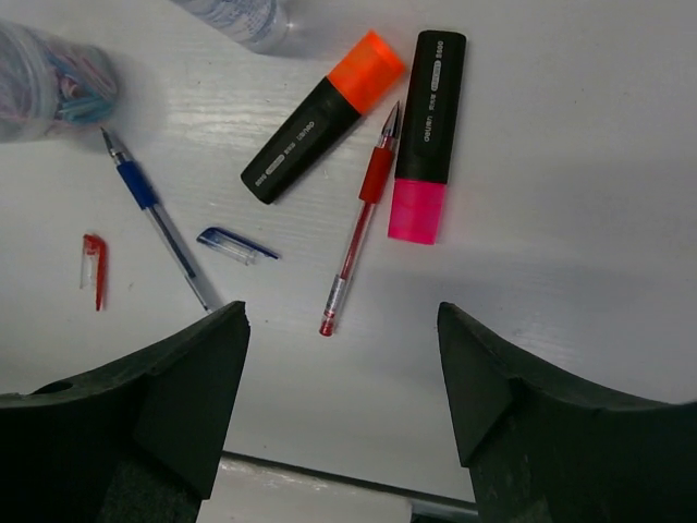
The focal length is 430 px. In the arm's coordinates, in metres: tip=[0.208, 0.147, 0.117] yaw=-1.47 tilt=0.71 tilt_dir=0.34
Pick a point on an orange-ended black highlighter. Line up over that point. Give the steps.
Orange-ended black highlighter: at (346, 93)
Spot straight below the gripper: (383, 260)
Error right in the image ≈ -0.016 m
Error up in the image ≈ 0.088 m
Image right, in the arm's axes = (cos(yaw), sin(yaw)) = (cos(-1.47), sin(-1.47)) = (0.101, -0.995)
Image up, in the arm's axes = (-sin(yaw), cos(yaw)) = (0.995, 0.101)
Move = error right * image right + error up * image up = -0.016 * (0.101, -0.995) + 0.088 * (0.995, 0.101) = (0.086, 0.025) m
New position = tip + move = (0.208, 0.147) + (0.086, 0.025) = (0.294, 0.172) m
Distance to move = sqrt(0.086^2 + 0.025^2) = 0.090 m
Lined up to begin with (within 0.02 m)? 0.090 >= 0.02, so no
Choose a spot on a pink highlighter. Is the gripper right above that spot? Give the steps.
Pink highlighter: at (422, 171)
Spot straight below the gripper: (383, 260)
Error right in the image ≈ 0.021 m
Error up in the image ≈ 0.049 m
Image right, in the arm's axes = (cos(yaw), sin(yaw)) = (cos(-1.47), sin(-1.47)) = (0.101, -0.995)
Image up, in the arm's axes = (-sin(yaw), cos(yaw)) = (0.995, 0.101)
Move = error right * image right + error up * image up = 0.021 * (0.101, -0.995) + 0.049 * (0.995, 0.101) = (0.051, -0.016) m
New position = tip + move = (0.208, 0.147) + (0.051, -0.016) = (0.259, 0.131) m
Distance to move = sqrt(0.051^2 + (-0.016)^2) = 0.053 m
Lined up (within 0.02 m)? 0.053 >= 0.02, so no
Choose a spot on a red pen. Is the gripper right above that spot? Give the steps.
Red pen: at (383, 153)
Spot straight below the gripper: (383, 260)
Error right in the image ≈ 0.001 m
Error up in the image ≈ 0.059 m
Image right, in the arm's axes = (cos(yaw), sin(yaw)) = (cos(-1.47), sin(-1.47)) = (0.101, -0.995)
Image up, in the arm's axes = (-sin(yaw), cos(yaw)) = (0.995, 0.101)
Move = error right * image right + error up * image up = 0.001 * (0.101, -0.995) + 0.059 * (0.995, 0.101) = (0.059, 0.005) m
New position = tip + move = (0.208, 0.147) + (0.059, 0.005) = (0.267, 0.152) m
Distance to move = sqrt(0.059^2 + 0.005^2) = 0.059 m
Lined up (within 0.02 m)? 0.059 >= 0.02, so no
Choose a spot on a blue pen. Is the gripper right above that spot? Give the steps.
Blue pen: at (126, 168)
Spot straight below the gripper: (383, 260)
Error right in the image ≈ -0.151 m
Error up in the image ≈ 0.053 m
Image right, in the arm's axes = (cos(yaw), sin(yaw)) = (cos(-1.47), sin(-1.47)) = (0.101, -0.995)
Image up, in the arm's axes = (-sin(yaw), cos(yaw)) = (0.995, 0.101)
Move = error right * image right + error up * image up = -0.151 * (0.101, -0.995) + 0.053 * (0.995, 0.101) = (0.037, 0.156) m
New position = tip + move = (0.208, 0.147) + (0.037, 0.156) = (0.245, 0.303) m
Distance to move = sqrt(0.037^2 + 0.156^2) = 0.160 m
Lined up (within 0.02 m)? 0.160 >= 0.02, so no
